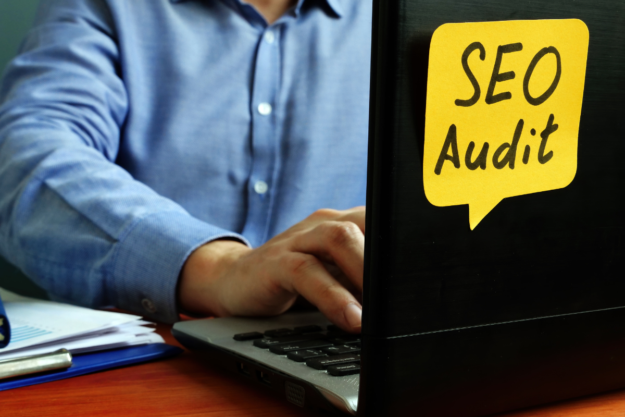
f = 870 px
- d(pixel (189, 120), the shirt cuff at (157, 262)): 30 cm
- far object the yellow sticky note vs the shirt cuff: the shirt cuff
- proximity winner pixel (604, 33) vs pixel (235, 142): pixel (604, 33)
